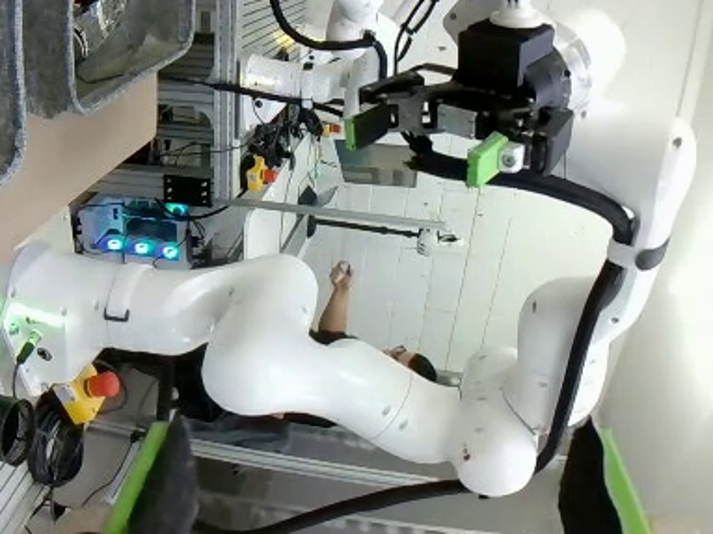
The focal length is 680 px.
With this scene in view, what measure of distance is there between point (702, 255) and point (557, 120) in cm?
276.9

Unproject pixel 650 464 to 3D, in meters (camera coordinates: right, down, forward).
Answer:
(1.492, 0.995, 3.109)

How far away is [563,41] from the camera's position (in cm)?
50.6

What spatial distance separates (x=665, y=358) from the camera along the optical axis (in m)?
3.124

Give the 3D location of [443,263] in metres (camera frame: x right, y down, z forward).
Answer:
(0.477, -0.020, 3.667)

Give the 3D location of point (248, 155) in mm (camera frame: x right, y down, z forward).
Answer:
(-315, -327, 1944)

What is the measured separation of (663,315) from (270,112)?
7.538ft

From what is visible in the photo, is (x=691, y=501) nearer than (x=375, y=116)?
No

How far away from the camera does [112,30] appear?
0.674m

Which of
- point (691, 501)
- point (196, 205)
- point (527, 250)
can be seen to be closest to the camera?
point (196, 205)

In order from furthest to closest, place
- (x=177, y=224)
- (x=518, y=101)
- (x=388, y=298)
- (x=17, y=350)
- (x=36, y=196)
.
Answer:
(x=388, y=298) → (x=177, y=224) → (x=17, y=350) → (x=36, y=196) → (x=518, y=101)

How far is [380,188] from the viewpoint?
11.224 ft

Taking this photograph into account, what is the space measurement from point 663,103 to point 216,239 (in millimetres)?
2271

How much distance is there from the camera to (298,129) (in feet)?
7.439

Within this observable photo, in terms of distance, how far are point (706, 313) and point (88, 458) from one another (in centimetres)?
261.4

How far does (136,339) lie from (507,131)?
21.66 inches

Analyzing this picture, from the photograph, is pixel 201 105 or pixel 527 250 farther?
pixel 527 250

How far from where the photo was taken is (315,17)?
2.566m

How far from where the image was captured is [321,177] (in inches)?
114.20

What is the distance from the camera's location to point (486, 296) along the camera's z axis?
12.131 ft

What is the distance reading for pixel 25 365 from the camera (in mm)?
825

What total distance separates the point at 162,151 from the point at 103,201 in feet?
2.072

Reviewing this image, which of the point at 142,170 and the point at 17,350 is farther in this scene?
the point at 142,170
